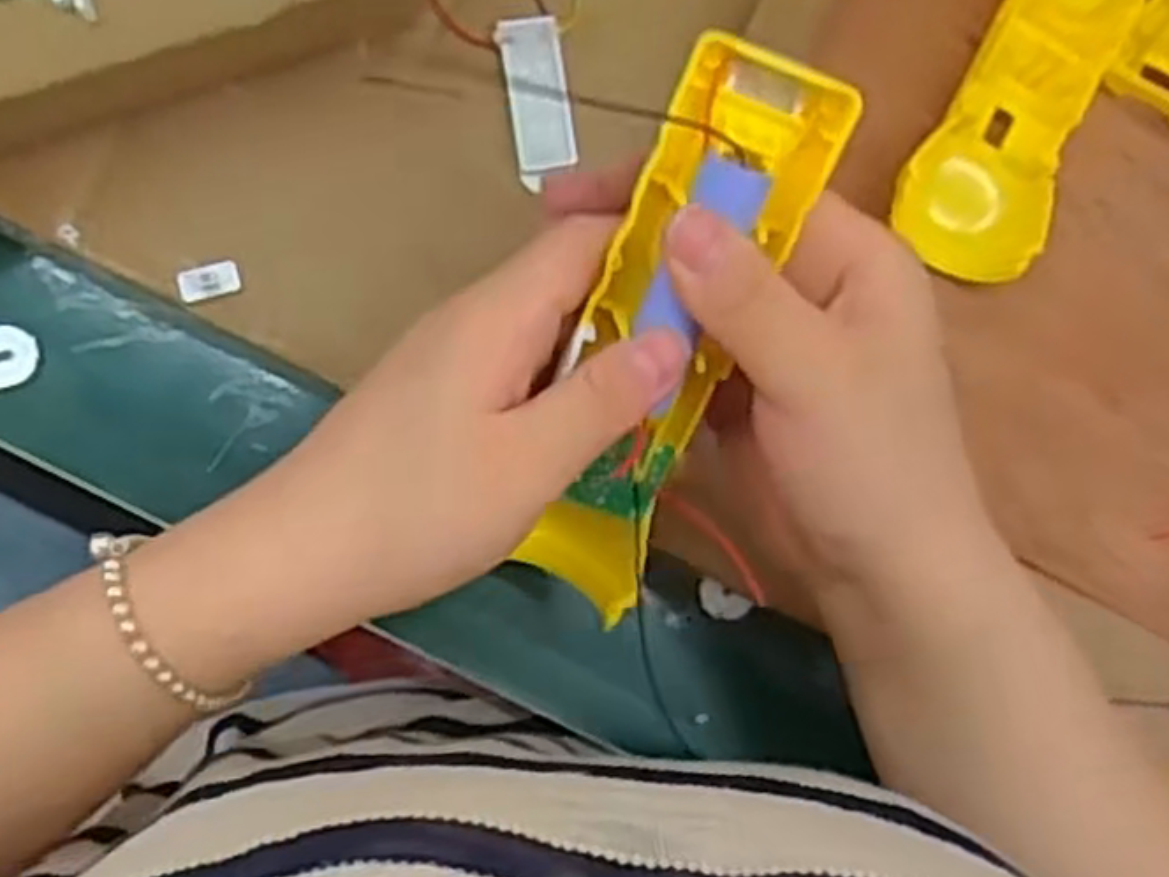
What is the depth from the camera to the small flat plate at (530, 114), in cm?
43.6
